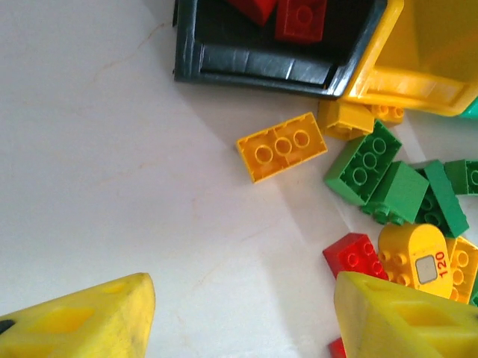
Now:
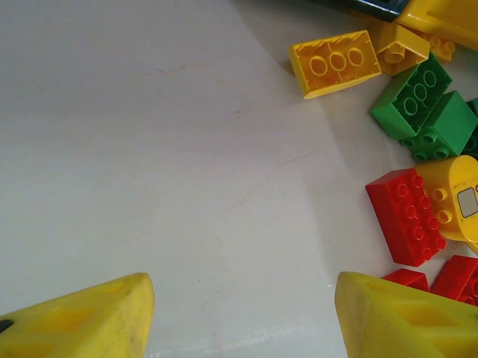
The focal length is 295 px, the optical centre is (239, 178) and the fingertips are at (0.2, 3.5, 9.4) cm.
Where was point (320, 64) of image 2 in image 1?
[266, 152]
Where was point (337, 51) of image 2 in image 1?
[282, 136]
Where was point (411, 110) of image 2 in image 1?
[361, 179]
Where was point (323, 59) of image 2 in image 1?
[268, 147]
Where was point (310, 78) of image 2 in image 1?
[255, 168]
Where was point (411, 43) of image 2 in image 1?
[355, 120]
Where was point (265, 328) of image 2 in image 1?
out of view
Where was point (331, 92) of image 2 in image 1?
[281, 172]
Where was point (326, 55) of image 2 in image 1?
[271, 142]
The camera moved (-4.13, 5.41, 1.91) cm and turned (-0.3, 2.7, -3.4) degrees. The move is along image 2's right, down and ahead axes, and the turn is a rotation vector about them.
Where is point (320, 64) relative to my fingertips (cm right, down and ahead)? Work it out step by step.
Match in image 1: (266, 152)
Lens distortion: small
Corrected for the turn = (266, 152) rotated by (0.3, -2.7, 3.4) degrees = (254, 152)
Disparity in y = 152 − 64 = 88 px
Pixels from centre = 152 − 178 = -26 px
Depth = (focal length × move down − pixels from centre × move ahead) / disparity = (295 × 5.41 − (-26) × 1.91) / 88 = (1595.95 − (-49.66)) / 88 = 1645.61 / 88 = 18.7 cm
Right of the camera = (x − centre x) × depth / focal length = (320 − 239) × 18.7 / 295 = 5.1 cm
Down from the camera = (y − centre y) × depth / focal length = (64 − 178) × 18.7 / 295 = -7.2 cm
From the fingertips = (right, down, depth) − fingertips = (5.1, -7.2, 18.7) − (0.2, 3.5, 9.4) = (4.9, -10.7, 9.3) cm
Between the fingers? no
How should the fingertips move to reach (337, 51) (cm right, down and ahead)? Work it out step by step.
Match in image 1: (282, 136)
Lens distortion: small
Corrected for the turn = (282, 136) rotated by (0.3, -2.7, 3.4) degrees = (270, 137)
Disparity in y = 137 − 51 = 86 px
Pixels from centre = 137 − 178 = -41 px
Depth = (focal length × move down − pixels from centre × move ahead) / disparity = (295 × 5.41 − (-41) × 1.91) / 86 = (1595.95 − (-78.31)) / 86 = 1674.26 / 86 = 19.5 cm
Right of the camera ≈ 6.6 cm
Down from the camera ≈ -8.5 cm
From the fingertips = (right, down, depth) − fingertips = (6.6, -8.5, 19.5) − (0.2, 3.5, 9.4) = (6.4, -12.0, 10.1) cm
Between the fingers? no
